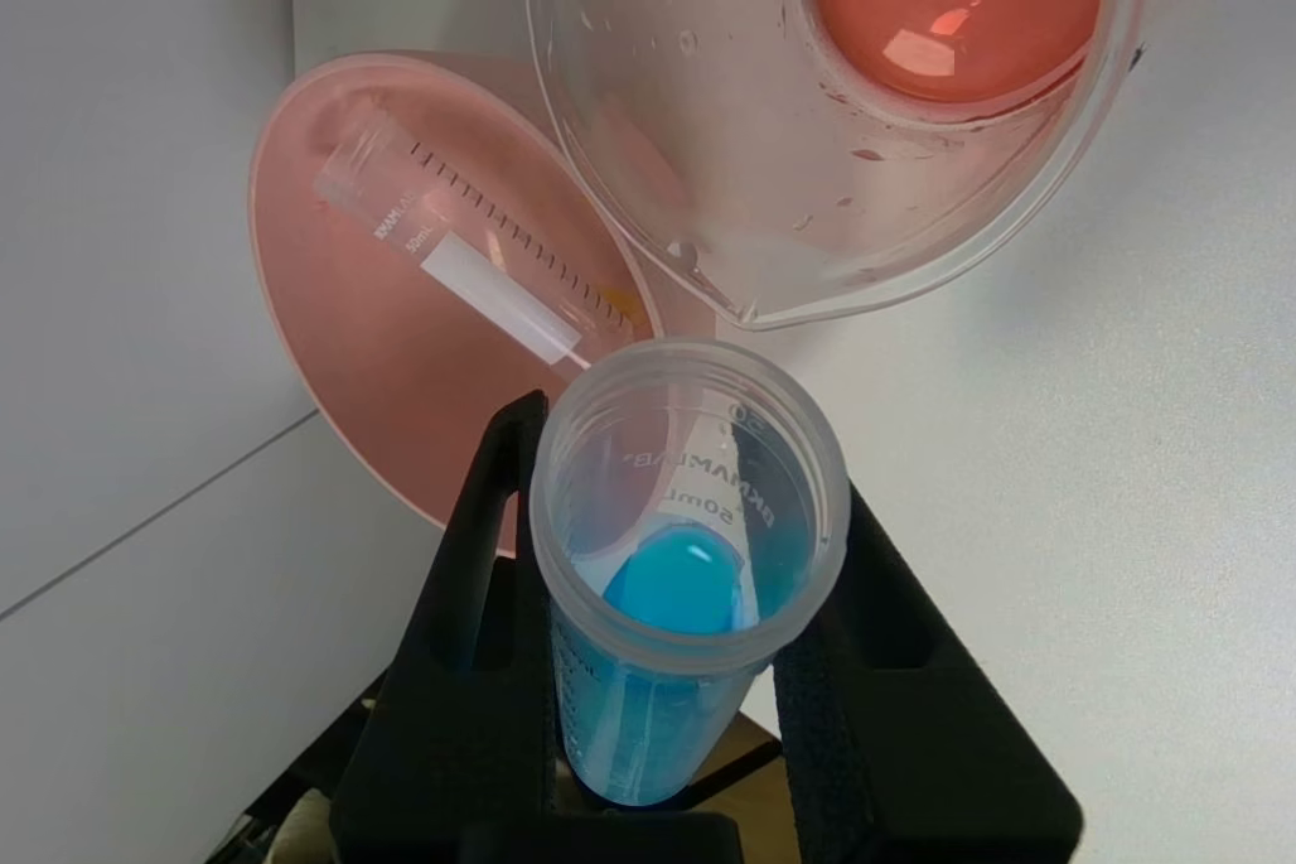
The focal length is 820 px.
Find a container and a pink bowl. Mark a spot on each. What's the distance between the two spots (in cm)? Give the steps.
Container: at (831, 165), depth ≈ 16.6 cm
Pink bowl: at (378, 377), depth ≈ 28.7 cm
Offset across the image ≈ 12.7 cm
Depth offset = 28.7 - 16.6 = 12.1 cm
Straight-line distance = √(offset across the image² + depth offset²) = √(12.7² + 12.1²) = 17.5 cm
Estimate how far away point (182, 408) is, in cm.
35.5
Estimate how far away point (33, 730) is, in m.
0.382
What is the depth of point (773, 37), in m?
0.188
